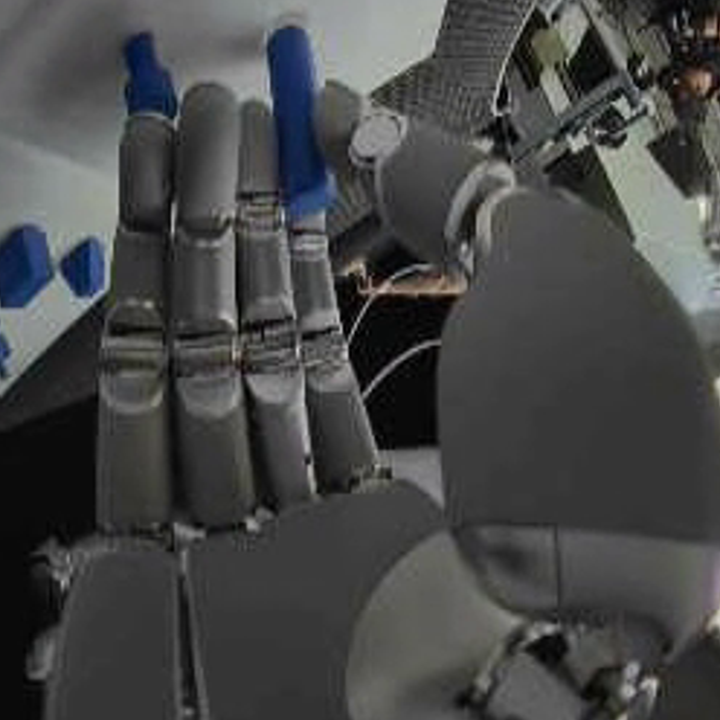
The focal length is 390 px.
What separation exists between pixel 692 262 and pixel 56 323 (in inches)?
153.28

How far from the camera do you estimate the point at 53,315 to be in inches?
7.97

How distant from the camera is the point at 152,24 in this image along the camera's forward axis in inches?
3.03

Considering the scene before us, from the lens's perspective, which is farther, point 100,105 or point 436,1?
point 436,1

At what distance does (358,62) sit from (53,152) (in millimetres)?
140

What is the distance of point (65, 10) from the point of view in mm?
58

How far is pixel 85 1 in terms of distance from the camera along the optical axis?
59 millimetres

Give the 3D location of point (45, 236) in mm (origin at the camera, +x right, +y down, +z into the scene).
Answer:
(-117, -30, 114)

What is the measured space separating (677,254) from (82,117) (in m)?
3.760

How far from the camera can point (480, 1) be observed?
17.6 cm

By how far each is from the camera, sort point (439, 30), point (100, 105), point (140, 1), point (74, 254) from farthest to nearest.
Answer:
point (439, 30) → point (74, 254) → point (100, 105) → point (140, 1)

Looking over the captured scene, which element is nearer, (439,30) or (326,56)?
(326,56)

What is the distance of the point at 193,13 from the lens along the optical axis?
82 millimetres

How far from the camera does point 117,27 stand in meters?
0.071

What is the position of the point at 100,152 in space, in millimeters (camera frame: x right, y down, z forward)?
(-91, -52, 109)

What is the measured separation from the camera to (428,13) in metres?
0.159

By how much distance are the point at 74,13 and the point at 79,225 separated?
0.093m

